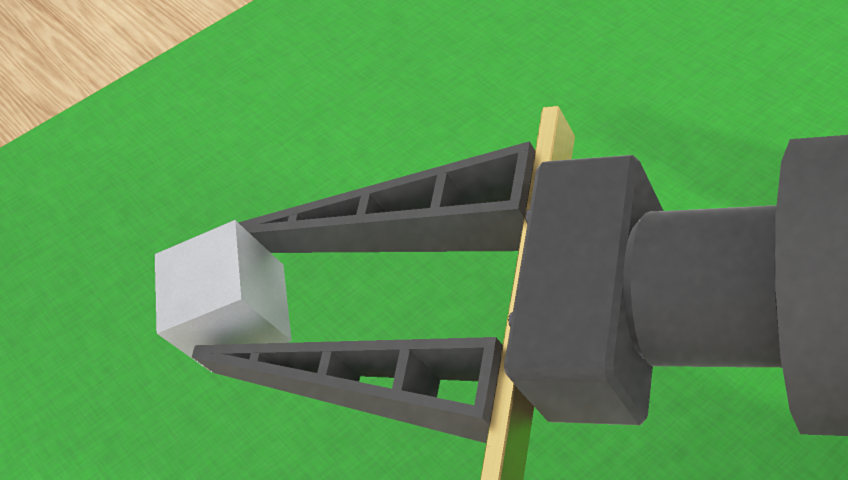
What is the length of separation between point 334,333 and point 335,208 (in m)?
0.24

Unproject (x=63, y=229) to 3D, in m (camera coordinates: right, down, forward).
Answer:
(-0.224, -0.007, 0.695)

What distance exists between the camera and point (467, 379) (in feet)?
1.14

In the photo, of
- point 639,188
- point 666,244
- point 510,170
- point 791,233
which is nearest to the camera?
point 791,233

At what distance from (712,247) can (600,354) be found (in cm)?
4.1

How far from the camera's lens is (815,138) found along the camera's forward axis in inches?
11.64

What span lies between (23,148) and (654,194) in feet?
1.75

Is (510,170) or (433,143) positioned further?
(433,143)

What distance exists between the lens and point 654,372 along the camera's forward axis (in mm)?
568

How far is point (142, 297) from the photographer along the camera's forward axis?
64.8cm

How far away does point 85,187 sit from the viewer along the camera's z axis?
71.8 cm

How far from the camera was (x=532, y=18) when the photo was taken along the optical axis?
771mm

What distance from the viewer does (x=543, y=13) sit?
773mm

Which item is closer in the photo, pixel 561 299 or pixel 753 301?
pixel 753 301

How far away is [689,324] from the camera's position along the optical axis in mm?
299

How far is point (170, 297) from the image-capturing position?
37.9cm

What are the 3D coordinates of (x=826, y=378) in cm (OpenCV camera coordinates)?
(9.8, 3.4, 27.1)

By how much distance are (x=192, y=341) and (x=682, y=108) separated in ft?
1.34

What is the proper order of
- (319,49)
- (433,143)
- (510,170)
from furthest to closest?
(319,49)
(433,143)
(510,170)

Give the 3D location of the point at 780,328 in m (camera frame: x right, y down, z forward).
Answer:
(0.086, 0.021, 0.271)

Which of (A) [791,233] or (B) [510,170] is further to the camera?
(B) [510,170]

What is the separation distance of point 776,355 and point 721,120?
16.11 inches

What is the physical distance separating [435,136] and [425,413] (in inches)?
15.52
